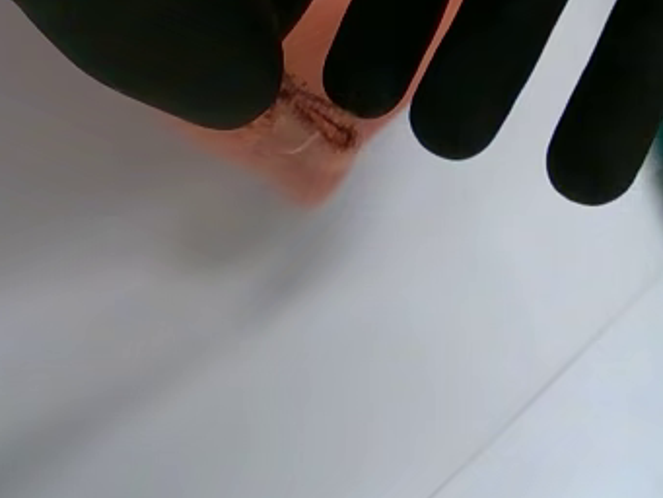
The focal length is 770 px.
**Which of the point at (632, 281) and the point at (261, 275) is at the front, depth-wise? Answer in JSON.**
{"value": "point at (261, 275)"}

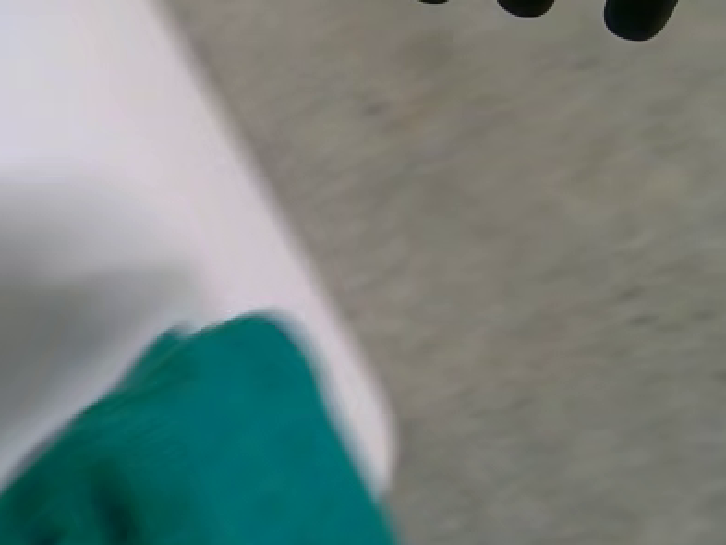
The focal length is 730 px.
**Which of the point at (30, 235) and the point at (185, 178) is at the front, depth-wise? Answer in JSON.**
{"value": "point at (30, 235)"}

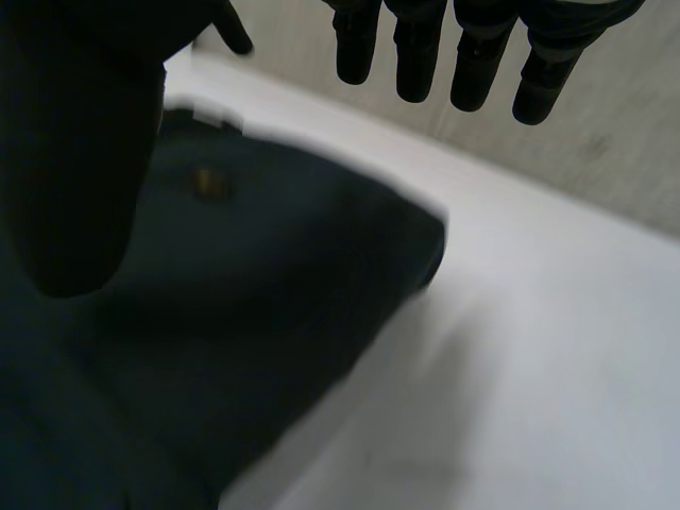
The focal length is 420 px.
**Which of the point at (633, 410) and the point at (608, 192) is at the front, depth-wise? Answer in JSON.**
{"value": "point at (633, 410)"}

